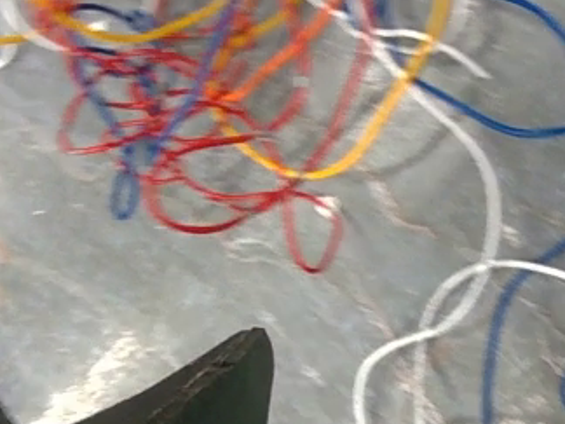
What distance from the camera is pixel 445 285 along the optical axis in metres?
0.21

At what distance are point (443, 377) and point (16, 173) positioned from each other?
0.544ft

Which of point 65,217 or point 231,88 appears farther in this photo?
point 65,217

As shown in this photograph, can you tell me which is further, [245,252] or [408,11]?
[245,252]

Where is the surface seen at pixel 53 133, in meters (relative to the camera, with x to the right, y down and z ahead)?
(-0.074, -0.026, 0.276)

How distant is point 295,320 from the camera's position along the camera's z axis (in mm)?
234

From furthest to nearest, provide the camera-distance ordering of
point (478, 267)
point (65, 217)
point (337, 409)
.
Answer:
1. point (65, 217)
2. point (337, 409)
3. point (478, 267)

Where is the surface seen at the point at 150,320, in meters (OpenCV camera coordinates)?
(-0.041, 0.036, 0.262)

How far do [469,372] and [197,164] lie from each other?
0.348 feet

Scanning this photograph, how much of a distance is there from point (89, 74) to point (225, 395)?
0.539 feet

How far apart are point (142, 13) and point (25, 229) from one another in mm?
88

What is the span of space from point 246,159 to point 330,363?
67 mm

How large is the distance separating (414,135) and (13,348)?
0.17 metres

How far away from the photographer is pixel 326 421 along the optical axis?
0.23 metres

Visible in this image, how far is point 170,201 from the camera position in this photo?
25.4 cm

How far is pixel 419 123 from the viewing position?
209mm

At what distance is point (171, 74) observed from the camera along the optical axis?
24.9 centimetres

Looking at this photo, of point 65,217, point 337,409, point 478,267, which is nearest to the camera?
point 478,267

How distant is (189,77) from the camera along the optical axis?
0.25 metres

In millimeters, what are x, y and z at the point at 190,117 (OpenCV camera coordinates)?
(-26, -29, 248)

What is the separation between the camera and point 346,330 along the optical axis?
0.23 metres

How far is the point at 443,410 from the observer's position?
0.21 metres
